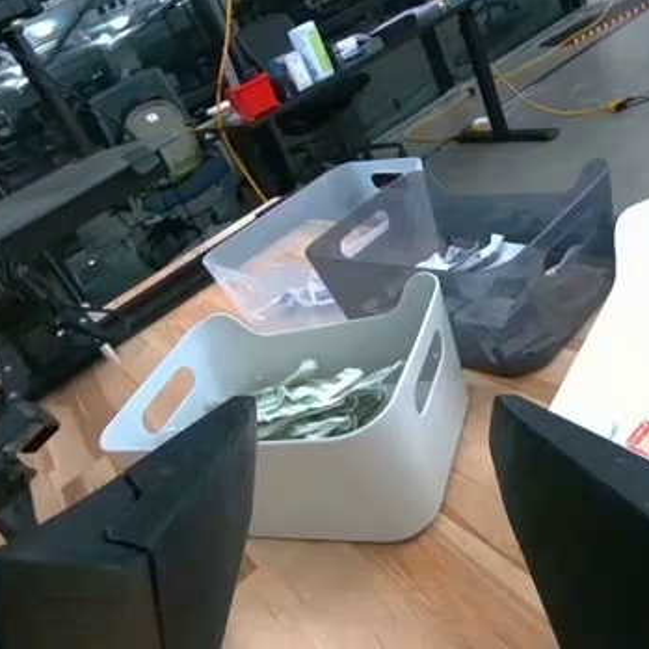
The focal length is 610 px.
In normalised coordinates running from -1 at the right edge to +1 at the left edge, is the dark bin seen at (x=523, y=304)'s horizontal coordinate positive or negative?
negative
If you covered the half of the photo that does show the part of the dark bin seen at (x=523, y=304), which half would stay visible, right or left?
left
